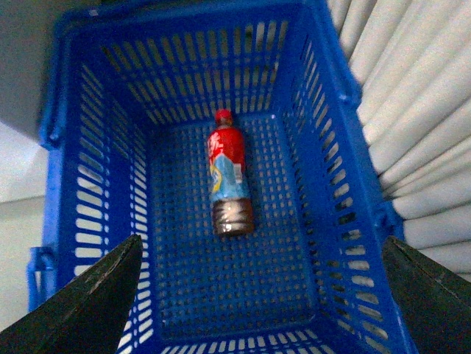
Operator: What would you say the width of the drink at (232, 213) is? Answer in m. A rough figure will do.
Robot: 0.06 metres
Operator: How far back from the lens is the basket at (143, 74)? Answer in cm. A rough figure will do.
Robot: 42 centimetres
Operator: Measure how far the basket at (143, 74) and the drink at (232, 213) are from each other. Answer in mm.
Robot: 247 millimetres
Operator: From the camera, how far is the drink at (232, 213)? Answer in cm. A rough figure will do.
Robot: 46 centimetres
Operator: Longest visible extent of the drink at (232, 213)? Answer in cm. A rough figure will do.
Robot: 23 centimetres
